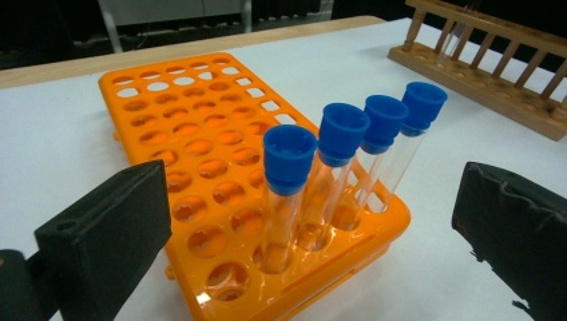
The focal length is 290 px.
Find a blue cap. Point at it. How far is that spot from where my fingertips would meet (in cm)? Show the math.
Where the fingertips would meet: pixel (308, 180), depth ≈ 11.4 cm
Blue cap: pixel (290, 142), depth ≈ 9.1 cm
Ahead = object depth - fingertip depth = 9.1 - 11.4 = -2.3 cm
Right of the fingertips ≈ -0.7 cm
Down from the fingertips ≈ -1.3 cm
Straight-line distance = √(ahead² + right² + down²) = √((-2.3)² + (-0.7)² + (-1.3)²) = 2.7 cm
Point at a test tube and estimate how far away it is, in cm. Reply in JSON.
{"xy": [328, 191], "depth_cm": 11.7}
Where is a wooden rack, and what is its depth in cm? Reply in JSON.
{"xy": [528, 106], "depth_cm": 34.1}
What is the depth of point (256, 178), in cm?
17.6
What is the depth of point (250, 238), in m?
0.14
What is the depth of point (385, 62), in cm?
43.5
